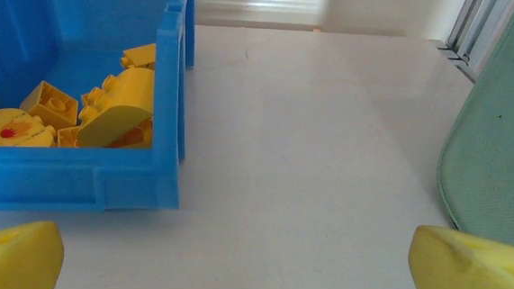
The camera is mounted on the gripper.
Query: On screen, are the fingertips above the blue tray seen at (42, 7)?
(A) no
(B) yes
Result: A
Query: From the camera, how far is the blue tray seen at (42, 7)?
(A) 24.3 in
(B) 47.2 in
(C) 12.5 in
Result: C
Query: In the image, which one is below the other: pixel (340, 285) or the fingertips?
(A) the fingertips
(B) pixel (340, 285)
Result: B
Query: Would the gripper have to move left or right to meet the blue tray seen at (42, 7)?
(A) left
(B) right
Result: A
